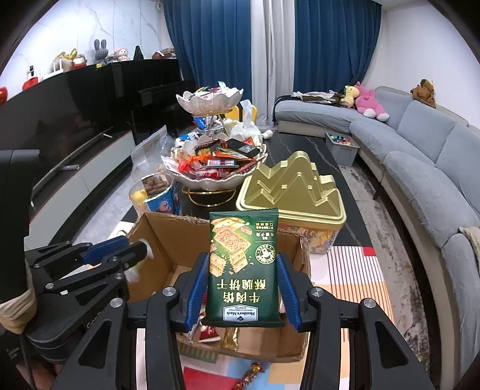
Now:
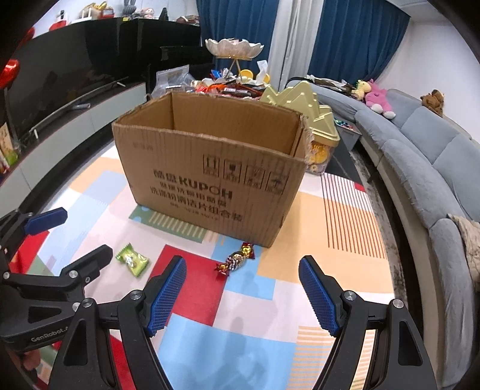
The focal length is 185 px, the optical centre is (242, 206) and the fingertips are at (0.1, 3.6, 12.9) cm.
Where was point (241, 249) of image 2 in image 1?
[251, 367]
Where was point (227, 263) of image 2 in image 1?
[242, 384]
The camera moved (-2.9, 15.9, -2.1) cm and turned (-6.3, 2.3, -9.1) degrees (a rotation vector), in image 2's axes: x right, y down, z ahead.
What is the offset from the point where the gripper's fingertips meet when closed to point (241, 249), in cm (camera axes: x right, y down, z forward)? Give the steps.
Match in image 1: (251, 367)
Lens distortion: too large to triangulate
Estimated depth ≈ 24.5 cm
Right of the camera = (x − centre x) × depth / focal length = (241 − 242) × 24.5 / 185 = -0.1 cm
Down from the camera = (y − centre y) × depth / focal length = (249 − 206) × 24.5 / 185 = 5.7 cm
Offset = (right, down, depth) − fingertips = (-0.1, 5.7, 24.5) − (0.1, 3.6, 12.9) = (-0.2, 2.1, 11.6) cm
Is that point where the fingertips would close? no
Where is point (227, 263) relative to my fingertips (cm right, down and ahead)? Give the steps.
Match in image 1: (242, 384)
Lens distortion: too large to triangulate
Estimated depth ≈ 22.1 cm
Right of the camera ≈ -1.9 cm
Down from the camera ≈ 7.1 cm
Offset = (right, down, depth) − fingertips = (-1.9, 7.1, 22.1) − (0.1, 3.6, 12.9) = (-2.0, 3.5, 9.2) cm
Is that point where the fingertips would close? no
